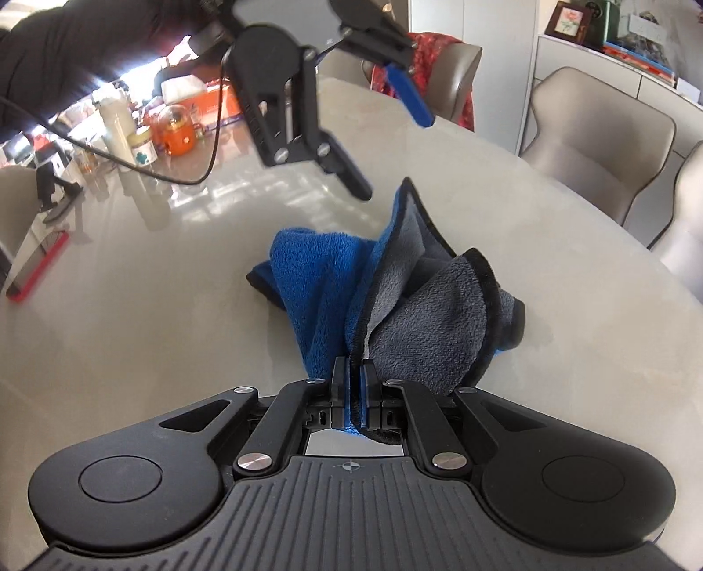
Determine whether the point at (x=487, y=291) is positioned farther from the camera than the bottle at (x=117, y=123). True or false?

false

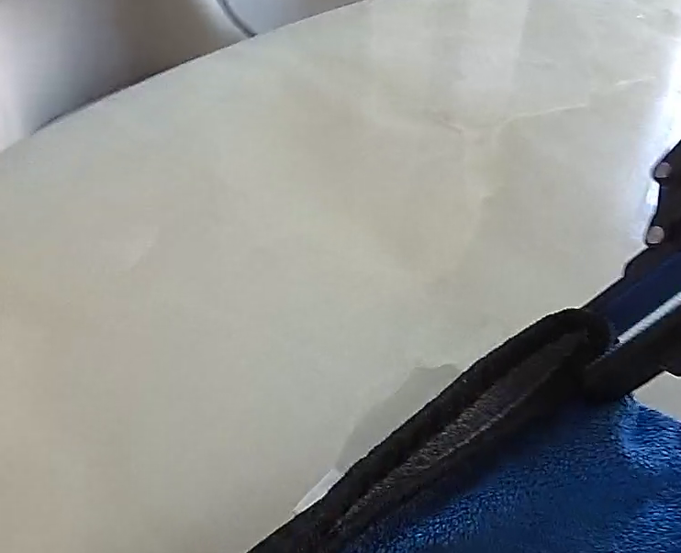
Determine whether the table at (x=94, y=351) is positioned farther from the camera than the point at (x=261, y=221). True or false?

false

